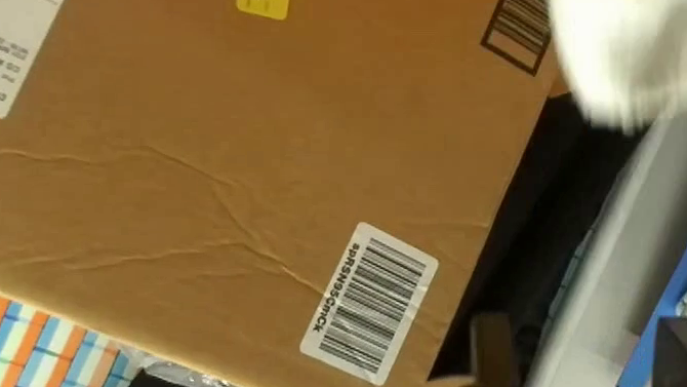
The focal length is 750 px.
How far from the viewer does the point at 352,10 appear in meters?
0.42

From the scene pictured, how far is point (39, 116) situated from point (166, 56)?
0.07 metres

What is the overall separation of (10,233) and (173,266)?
2.94 inches

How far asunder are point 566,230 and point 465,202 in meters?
0.49

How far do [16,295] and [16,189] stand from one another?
0.05 metres

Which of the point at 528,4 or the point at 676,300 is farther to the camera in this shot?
the point at 676,300

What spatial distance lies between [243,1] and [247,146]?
0.07 m

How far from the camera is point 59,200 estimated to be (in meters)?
0.39

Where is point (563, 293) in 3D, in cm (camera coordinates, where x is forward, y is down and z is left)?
(106.3, 14.5, -32.2)

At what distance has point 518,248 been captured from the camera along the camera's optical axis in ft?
2.85

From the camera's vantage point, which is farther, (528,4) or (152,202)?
(528,4)

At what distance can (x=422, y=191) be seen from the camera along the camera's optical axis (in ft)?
1.37

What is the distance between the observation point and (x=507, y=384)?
0.425ft

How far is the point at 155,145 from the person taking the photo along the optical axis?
0.40 m

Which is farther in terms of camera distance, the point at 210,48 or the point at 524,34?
the point at 524,34

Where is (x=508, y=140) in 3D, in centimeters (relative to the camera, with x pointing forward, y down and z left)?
(42.9, -3.1, -9.5)

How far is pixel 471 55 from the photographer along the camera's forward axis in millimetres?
429

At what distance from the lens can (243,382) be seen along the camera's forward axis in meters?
0.39

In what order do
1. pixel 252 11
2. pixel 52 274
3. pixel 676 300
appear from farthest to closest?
pixel 676 300 > pixel 252 11 > pixel 52 274

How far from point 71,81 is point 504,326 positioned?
0.989 ft

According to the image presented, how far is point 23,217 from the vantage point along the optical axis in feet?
1.26

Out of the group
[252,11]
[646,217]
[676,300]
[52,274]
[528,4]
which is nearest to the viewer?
[52,274]

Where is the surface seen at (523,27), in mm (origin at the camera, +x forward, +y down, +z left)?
(436, -96, -105)
